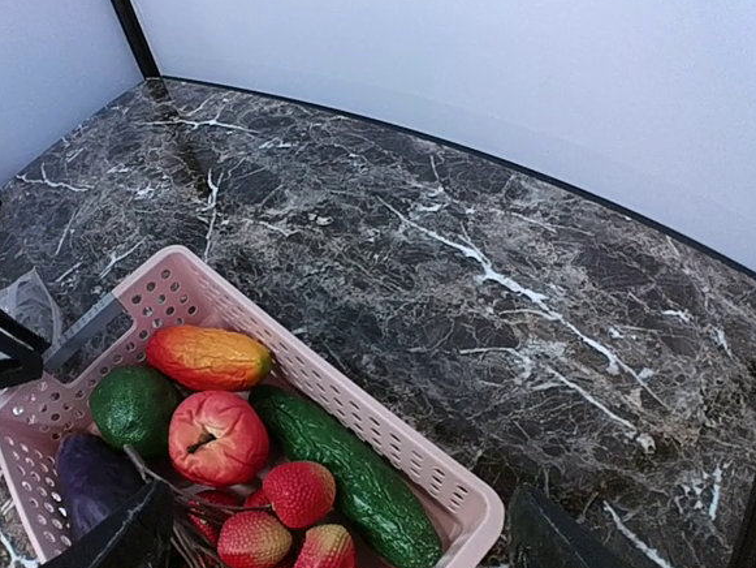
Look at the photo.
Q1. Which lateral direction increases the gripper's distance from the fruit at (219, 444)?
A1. right

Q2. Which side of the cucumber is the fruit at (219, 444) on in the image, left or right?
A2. left

